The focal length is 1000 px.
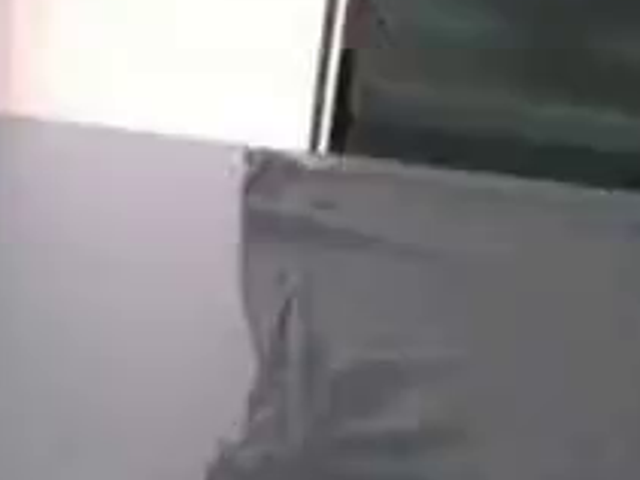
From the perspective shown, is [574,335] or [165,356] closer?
[165,356]

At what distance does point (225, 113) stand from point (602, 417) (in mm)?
1489

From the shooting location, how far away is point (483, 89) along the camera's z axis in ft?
4.20

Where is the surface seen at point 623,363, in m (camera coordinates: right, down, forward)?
(0.131, 0.054, 0.436)

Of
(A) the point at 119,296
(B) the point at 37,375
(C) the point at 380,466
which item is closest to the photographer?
(C) the point at 380,466

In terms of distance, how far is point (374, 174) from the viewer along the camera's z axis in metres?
0.66

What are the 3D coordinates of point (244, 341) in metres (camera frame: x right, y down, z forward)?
(-0.031, 0.042, 0.408)

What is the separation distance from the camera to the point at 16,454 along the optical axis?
31.1cm

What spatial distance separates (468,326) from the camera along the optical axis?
454 mm

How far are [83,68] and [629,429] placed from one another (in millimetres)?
1578

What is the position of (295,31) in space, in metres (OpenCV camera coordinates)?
(-0.044, -0.347, 1.765)

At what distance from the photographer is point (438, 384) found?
39.4 cm

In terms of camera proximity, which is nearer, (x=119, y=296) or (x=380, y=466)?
(x=380, y=466)

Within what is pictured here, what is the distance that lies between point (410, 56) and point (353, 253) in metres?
0.91

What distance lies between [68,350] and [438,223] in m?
0.26

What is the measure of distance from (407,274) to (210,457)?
203 mm

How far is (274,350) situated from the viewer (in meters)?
0.40

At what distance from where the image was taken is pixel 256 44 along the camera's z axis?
1780 millimetres

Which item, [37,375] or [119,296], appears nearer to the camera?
[37,375]

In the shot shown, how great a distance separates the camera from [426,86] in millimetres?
1263

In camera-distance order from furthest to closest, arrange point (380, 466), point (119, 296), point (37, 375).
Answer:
point (119, 296) > point (37, 375) > point (380, 466)

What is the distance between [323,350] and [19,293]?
133 mm

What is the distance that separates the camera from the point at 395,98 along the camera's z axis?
1222mm
